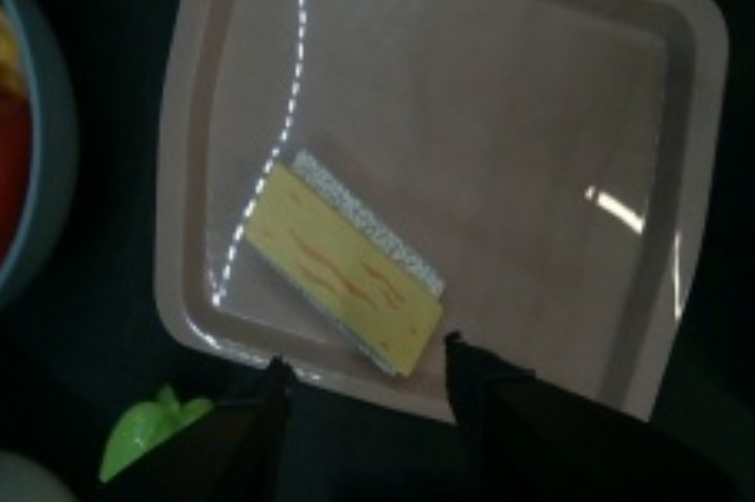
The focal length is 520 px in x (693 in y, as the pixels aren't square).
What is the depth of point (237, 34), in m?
0.238
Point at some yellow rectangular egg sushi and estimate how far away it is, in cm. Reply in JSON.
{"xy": [347, 260], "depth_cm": 21.6}
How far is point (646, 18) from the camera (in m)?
0.224
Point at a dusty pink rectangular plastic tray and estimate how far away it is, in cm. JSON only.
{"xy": [563, 147], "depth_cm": 23.3}
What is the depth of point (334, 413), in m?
0.250
